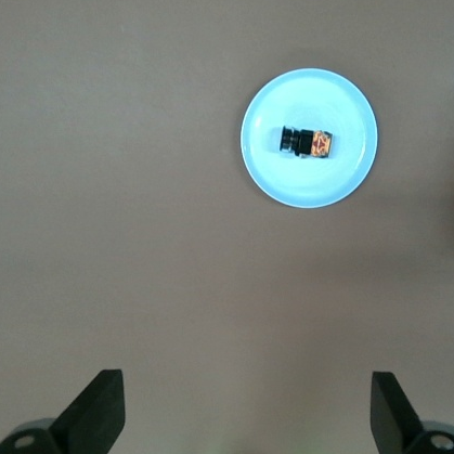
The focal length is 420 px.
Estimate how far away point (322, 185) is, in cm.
59.3
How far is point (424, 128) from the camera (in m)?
0.584
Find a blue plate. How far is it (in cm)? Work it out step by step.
Location: (312, 100)
Edges: (308, 68), (308, 207)
Size in pixels = 207 - 68 = 139 px
True size ~ 18.5 cm
Depth = focal length * true size / size in pixels = 420 * 18.5 / 139 = 55.9 cm
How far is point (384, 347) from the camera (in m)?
0.656
